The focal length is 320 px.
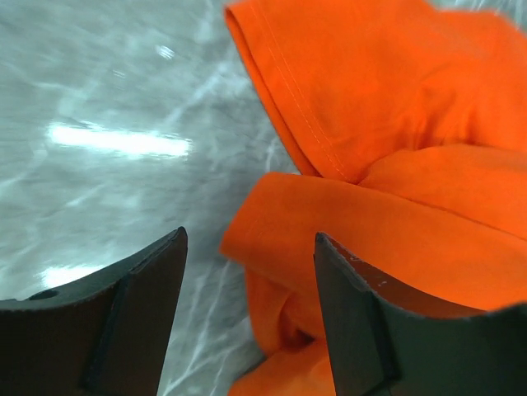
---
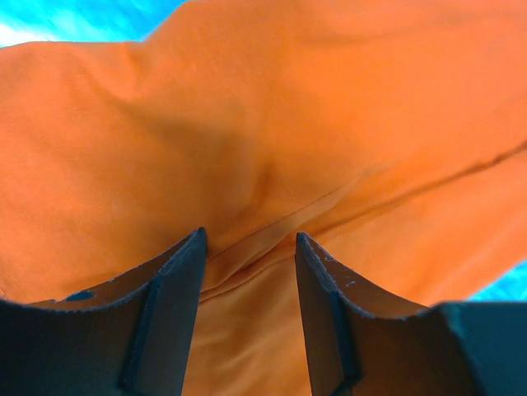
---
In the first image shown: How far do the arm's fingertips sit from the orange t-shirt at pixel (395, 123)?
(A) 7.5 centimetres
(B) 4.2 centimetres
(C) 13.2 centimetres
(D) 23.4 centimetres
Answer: (C) 13.2 centimetres
